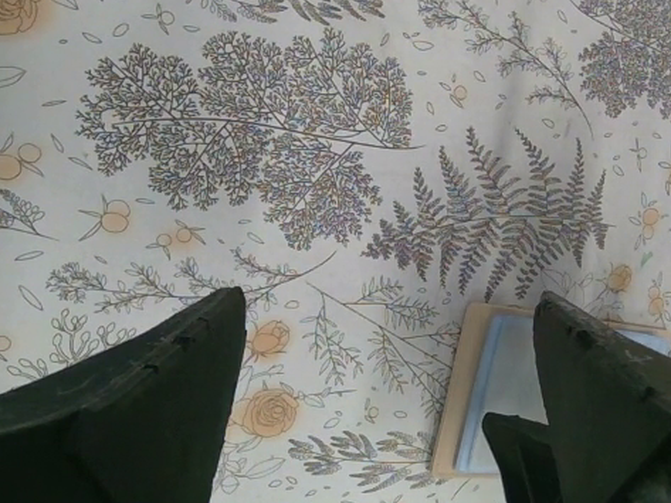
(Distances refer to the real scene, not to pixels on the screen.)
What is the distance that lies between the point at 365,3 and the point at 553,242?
17.3cm

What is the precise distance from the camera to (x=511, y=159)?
0.331 metres

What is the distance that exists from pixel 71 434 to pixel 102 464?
1.0 centimetres

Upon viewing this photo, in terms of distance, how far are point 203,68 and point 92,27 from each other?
0.155ft

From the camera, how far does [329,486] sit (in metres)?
0.338

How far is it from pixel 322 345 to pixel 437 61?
0.159m

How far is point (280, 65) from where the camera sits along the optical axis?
0.942ft

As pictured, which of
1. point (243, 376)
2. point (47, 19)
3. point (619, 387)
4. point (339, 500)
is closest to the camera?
point (619, 387)

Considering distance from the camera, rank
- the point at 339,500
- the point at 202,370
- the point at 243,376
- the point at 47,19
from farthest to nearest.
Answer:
1. the point at 339,500
2. the point at 243,376
3. the point at 47,19
4. the point at 202,370

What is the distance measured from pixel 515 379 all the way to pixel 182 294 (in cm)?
19.3

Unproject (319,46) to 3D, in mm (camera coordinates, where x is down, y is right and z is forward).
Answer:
(-99, -7, 290)

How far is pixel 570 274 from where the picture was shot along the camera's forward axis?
1.172ft

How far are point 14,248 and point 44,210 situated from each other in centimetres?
2.0

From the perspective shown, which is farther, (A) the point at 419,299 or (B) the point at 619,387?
(A) the point at 419,299

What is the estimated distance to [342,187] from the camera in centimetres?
30.8

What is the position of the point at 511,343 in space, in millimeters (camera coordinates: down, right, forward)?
(53, 102, 347)

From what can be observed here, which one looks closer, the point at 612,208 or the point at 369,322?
the point at 369,322

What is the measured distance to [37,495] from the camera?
69mm

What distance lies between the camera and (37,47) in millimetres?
259

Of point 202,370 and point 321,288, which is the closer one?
point 202,370

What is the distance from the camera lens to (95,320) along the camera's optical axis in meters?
0.288

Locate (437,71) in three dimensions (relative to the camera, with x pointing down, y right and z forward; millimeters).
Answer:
(-93, 53, 309)

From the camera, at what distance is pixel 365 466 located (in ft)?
1.123
